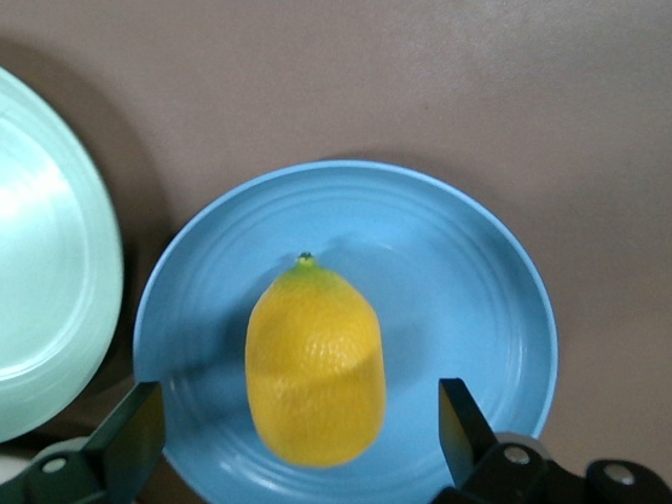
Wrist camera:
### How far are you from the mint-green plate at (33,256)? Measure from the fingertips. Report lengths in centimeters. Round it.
Approx. 15 centimeters.

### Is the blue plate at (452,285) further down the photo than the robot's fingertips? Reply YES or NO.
NO.

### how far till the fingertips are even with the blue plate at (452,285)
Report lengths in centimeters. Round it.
Approx. 6 centimeters.

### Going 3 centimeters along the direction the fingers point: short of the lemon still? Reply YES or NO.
NO.

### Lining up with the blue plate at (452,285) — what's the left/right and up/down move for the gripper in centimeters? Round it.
7 centimeters right / 2 centimeters up.

